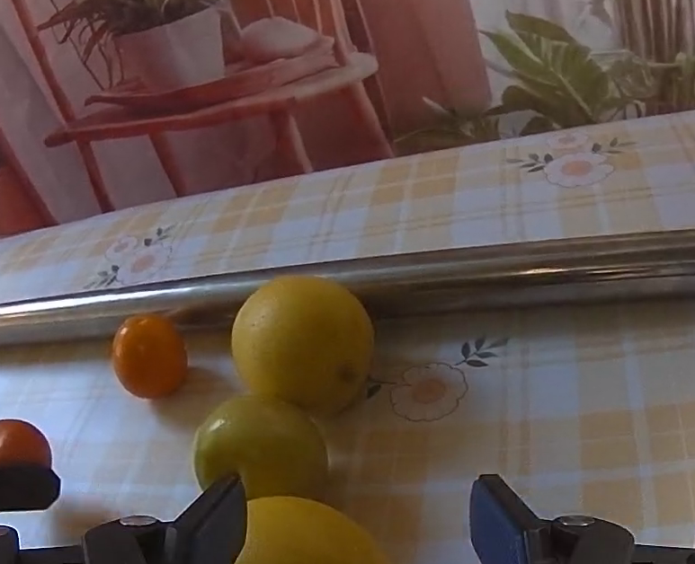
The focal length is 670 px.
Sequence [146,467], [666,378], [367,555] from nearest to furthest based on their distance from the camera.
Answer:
[367,555], [666,378], [146,467]

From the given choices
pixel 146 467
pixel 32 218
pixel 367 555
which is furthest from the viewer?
pixel 32 218

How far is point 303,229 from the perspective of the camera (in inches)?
15.60

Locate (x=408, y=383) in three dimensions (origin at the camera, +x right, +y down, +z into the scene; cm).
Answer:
(2.5, 4.2, 27.6)

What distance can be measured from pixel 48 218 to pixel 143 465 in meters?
0.792

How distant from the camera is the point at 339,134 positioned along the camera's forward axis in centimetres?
75.4

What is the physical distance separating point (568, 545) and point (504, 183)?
0.985 feet

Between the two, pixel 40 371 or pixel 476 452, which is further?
pixel 40 371

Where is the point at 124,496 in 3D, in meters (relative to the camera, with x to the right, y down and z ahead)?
(-0.099, 0.093, 0.276)

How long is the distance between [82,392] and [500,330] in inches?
8.66

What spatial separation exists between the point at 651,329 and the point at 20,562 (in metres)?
0.243

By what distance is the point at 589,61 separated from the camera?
2.012 feet

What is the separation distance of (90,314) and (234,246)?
3.85 inches

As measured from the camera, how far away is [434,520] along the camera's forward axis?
0.731 ft

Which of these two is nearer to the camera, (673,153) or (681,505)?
(681,505)

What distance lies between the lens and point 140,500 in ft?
0.892

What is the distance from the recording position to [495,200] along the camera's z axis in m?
0.359

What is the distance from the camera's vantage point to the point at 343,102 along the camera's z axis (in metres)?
0.727

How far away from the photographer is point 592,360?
253 mm

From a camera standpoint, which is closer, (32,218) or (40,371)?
(40,371)

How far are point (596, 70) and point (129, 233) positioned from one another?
0.463 m

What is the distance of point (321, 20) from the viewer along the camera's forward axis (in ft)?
2.180

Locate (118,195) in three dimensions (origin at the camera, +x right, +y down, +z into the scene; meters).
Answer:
(-0.320, -0.124, 0.904)
